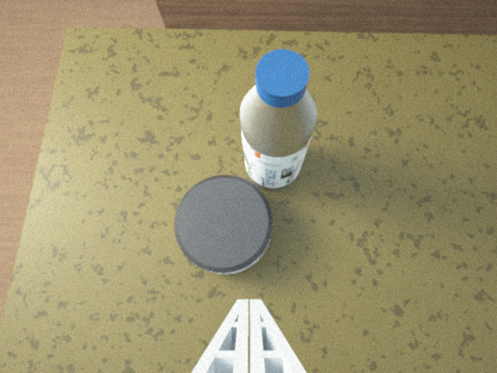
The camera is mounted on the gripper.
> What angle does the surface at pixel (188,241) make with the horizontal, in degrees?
0°
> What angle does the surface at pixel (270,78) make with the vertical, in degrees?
90°
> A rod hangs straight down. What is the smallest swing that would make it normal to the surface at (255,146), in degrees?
89°
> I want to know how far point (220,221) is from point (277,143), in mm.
99 mm
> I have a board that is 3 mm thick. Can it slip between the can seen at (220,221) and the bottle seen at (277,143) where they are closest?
yes
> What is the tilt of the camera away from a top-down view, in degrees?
16°
